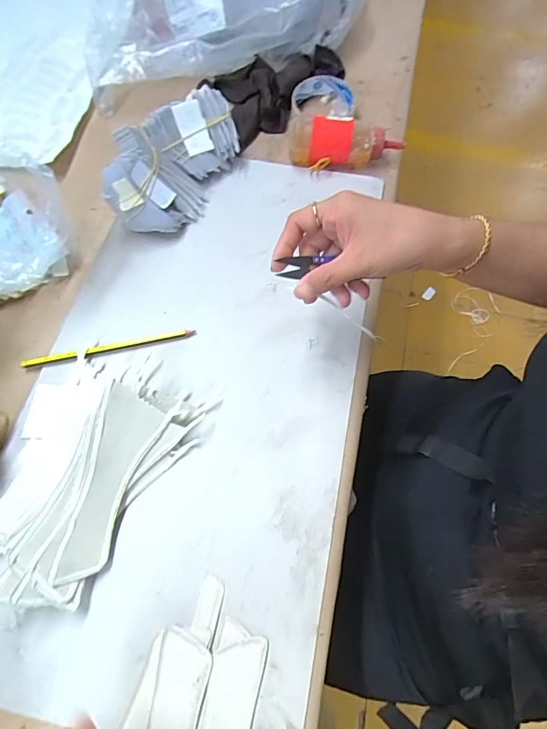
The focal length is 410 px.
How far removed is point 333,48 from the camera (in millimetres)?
568

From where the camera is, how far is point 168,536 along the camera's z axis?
1.128 ft

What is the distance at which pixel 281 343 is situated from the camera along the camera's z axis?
1.393 feet

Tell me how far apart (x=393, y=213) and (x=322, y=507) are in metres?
0.25

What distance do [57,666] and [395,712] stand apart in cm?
35.1

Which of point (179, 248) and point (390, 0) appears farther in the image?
point (390, 0)

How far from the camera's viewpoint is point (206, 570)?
0.33 metres

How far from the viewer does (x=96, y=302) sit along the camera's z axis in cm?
43.0

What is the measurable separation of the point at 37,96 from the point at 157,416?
0.51 m

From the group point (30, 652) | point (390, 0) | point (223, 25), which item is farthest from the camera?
point (390, 0)

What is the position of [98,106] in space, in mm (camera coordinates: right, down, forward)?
(-228, -335, 530)

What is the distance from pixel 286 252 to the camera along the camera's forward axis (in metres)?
0.33

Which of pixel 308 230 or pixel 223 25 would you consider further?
pixel 223 25

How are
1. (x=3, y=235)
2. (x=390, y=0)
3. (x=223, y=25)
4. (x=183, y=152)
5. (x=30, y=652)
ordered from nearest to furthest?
(x=30, y=652) < (x=3, y=235) < (x=183, y=152) < (x=223, y=25) < (x=390, y=0)

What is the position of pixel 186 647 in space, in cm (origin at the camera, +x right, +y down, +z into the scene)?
(-6.6, 21.5, 31.0)

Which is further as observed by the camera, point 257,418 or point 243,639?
point 257,418

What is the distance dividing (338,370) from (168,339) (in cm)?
17.4

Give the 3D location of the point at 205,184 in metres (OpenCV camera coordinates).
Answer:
(-0.082, -0.217, 0.491)

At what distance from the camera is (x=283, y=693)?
0.30m

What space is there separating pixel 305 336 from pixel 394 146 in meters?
0.28

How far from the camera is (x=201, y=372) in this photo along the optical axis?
40.2 cm

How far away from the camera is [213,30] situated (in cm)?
54.9

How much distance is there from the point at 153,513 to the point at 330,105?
557 mm
